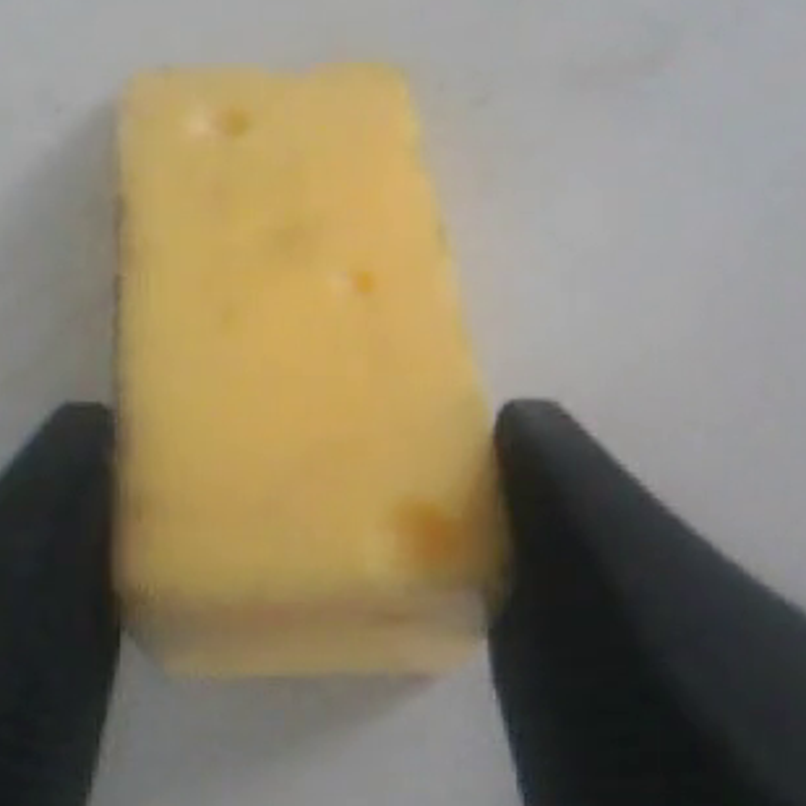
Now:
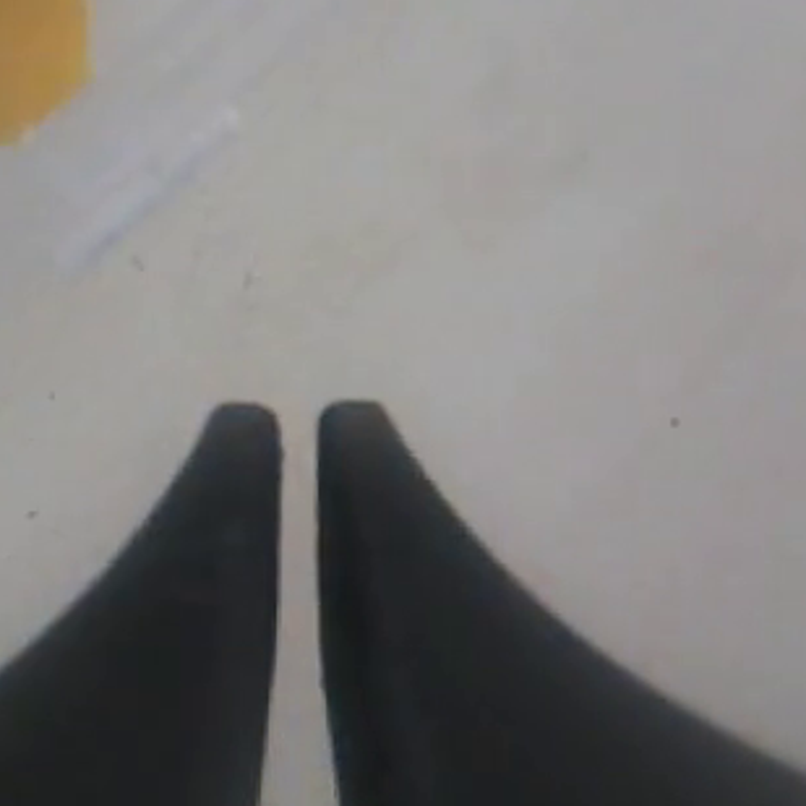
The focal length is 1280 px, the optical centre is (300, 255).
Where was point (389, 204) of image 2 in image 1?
[242, 8]
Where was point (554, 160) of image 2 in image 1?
out of view
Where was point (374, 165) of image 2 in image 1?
out of view
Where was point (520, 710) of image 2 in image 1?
on the gripper
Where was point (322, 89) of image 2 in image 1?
out of view
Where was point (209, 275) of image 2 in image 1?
out of view
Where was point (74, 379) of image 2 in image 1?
out of view
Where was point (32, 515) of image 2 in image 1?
out of view
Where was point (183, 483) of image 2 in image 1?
on the gripper
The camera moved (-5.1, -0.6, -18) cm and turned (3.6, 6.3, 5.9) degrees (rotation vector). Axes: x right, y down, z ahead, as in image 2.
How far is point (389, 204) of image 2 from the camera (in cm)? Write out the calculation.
Match in image 1: (242, 8)
Lens distortion: small
Without the rotation = (242, 8) rotated by (-3.6, -6.3, -5.9) degrees = (80, 103)
Disparity in x = 80 - 389 = -309 px
Pixels from centre = 80 - 300 = -220 px
Depth = (focal length * move right - pixels from centre * move ahead) / disparity = (1280 * (-5.1) - (-220) * (-18)) / (-309) = (-6528 - 3960) / (-309) = -10488 / (-309) = 33.9 cm
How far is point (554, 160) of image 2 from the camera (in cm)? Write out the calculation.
Match in image 1: out of view, so can't triangulate
Estimated depth ~ 34.4 cm
